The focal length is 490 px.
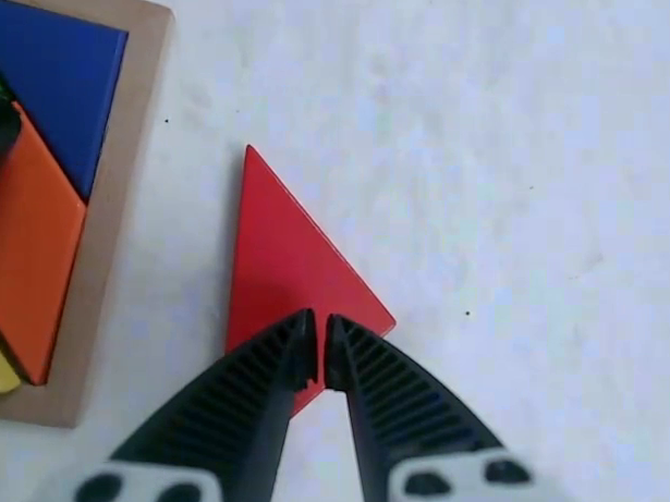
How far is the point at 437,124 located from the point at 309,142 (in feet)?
0.138

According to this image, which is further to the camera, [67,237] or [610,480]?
[610,480]

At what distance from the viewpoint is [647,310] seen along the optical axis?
164mm

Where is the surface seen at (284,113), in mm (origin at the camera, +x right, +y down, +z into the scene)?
(-15, -42, 153)

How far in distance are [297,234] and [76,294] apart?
0.061m

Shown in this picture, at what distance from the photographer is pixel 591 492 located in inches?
6.17

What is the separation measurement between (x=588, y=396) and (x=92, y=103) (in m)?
0.174

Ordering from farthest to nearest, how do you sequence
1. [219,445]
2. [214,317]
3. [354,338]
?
[214,317], [354,338], [219,445]

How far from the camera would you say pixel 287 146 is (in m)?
0.152

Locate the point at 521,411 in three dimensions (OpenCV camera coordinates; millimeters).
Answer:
(60, 51, 156)

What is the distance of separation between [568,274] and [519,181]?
35mm

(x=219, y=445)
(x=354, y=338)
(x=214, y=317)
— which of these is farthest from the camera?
(x=214, y=317)

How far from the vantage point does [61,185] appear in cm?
13.4

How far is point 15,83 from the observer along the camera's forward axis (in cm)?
13.4

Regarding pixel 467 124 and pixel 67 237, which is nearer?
pixel 67 237

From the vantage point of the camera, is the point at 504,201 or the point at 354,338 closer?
the point at 354,338

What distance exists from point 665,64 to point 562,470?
144 mm

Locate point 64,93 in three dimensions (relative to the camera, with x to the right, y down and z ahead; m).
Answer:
(-0.073, -0.043, 0.135)

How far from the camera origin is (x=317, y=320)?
0.467 feet

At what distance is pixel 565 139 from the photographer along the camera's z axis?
164mm

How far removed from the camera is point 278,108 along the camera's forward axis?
0.500 feet

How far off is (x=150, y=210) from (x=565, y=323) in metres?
0.135

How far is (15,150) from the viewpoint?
133mm
